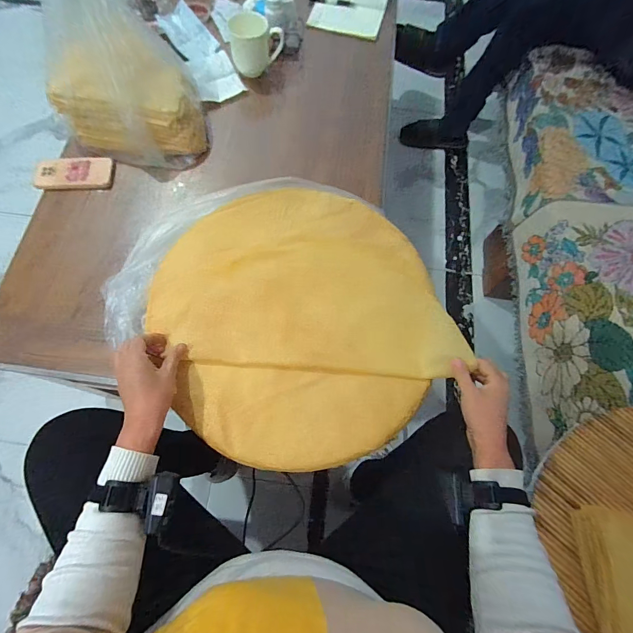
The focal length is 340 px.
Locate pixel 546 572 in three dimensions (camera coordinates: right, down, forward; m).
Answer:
(0.272, 0.307, 0.413)

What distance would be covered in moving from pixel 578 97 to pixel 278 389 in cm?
131.6

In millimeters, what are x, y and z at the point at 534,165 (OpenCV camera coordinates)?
(649, -449, 1096)

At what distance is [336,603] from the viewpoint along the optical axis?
1.066 feet

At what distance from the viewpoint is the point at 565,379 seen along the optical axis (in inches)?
32.37

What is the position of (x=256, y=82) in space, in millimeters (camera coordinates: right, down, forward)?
(-162, -607, 920)

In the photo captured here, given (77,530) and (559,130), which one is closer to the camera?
(77,530)

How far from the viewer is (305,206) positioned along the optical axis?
0.700 metres

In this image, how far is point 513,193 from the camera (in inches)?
48.36

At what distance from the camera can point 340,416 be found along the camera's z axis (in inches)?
22.31

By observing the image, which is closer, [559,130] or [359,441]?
[359,441]

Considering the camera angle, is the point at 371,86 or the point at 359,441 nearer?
the point at 359,441

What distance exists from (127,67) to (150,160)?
0.166 m

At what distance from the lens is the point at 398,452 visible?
0.763 metres

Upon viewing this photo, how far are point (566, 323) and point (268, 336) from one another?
725 mm

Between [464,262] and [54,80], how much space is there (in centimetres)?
131.2

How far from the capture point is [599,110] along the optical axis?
3.708 feet

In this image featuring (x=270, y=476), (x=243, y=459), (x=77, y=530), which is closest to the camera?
(x=77, y=530)

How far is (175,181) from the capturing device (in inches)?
31.15

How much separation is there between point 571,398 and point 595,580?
0.346 meters

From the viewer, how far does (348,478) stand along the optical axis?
3.088ft

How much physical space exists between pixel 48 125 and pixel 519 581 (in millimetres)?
2254

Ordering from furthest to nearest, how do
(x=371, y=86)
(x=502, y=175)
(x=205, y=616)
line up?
(x=502, y=175)
(x=371, y=86)
(x=205, y=616)
